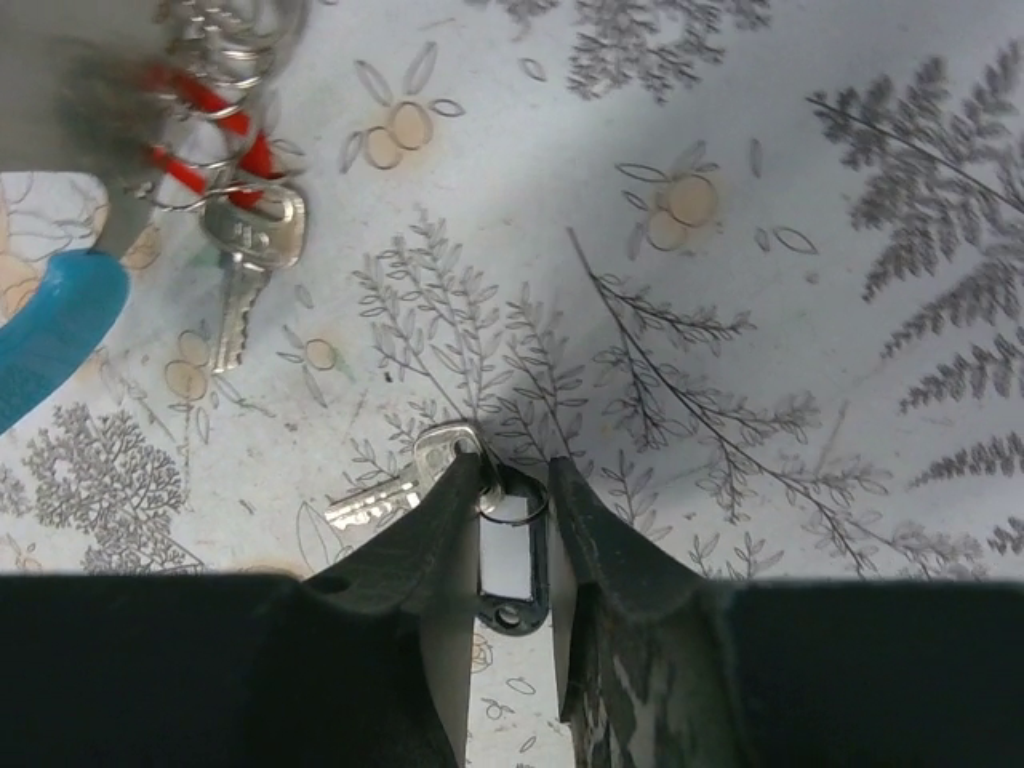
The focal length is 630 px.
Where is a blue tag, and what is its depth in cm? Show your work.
Pixel: (50, 344)
Edge pixels: (14, 315), (81, 363)
Span in pixels = sqrt((81 - 14)**2 + (363 - 315)**2) = 82 px
True span ~ 1.8 cm
Distance = focal length * true span / span in pixels = 630 * 1.8 / 82 = 13.8 cm
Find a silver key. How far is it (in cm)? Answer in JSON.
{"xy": [248, 258], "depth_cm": 14.9}
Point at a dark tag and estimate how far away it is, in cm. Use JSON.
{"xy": [516, 580], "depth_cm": 16.5}
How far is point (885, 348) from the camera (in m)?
0.126
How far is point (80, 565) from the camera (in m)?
0.199
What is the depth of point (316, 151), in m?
0.137
